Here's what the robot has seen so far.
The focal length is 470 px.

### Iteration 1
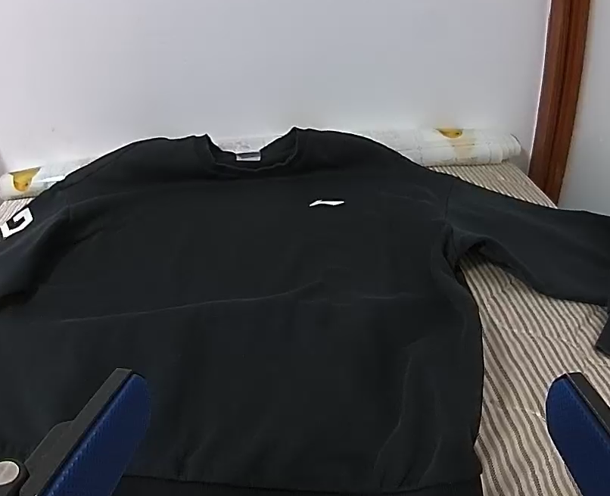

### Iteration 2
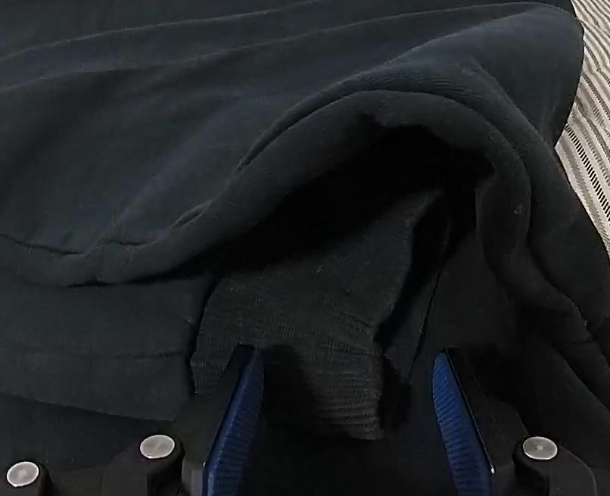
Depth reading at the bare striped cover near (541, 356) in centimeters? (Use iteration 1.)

38.9 cm.

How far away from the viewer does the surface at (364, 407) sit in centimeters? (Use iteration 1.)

34.3 cm.

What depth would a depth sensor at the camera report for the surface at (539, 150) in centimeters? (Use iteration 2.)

9.7 cm.

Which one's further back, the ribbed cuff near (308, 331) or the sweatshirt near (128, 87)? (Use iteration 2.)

The sweatshirt.

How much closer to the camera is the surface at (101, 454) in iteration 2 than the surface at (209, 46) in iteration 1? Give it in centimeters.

54.2 cm.

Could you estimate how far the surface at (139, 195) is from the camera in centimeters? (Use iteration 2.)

16.2 cm.

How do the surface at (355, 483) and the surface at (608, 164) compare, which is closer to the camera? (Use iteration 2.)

The surface at (355, 483).

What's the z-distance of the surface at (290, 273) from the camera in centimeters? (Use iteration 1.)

50.4 cm.

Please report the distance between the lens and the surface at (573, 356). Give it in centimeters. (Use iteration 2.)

11.4 cm.

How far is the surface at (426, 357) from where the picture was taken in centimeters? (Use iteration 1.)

36.9 cm.

